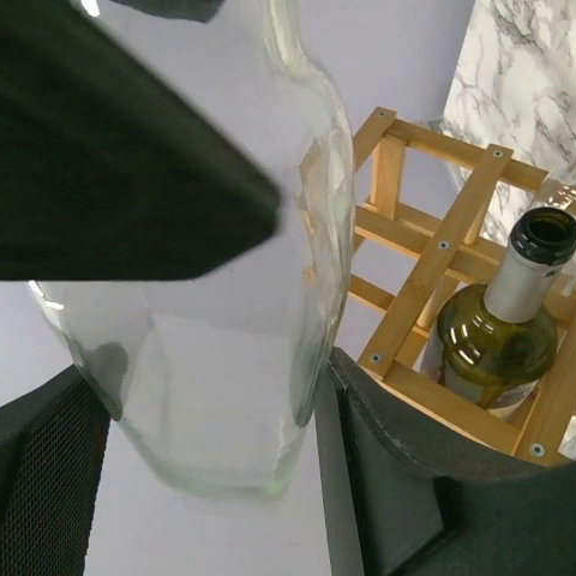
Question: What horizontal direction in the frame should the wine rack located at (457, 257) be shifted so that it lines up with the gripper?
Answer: left

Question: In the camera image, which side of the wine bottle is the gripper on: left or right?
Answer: left

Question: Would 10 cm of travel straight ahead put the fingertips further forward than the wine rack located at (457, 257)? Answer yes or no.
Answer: no

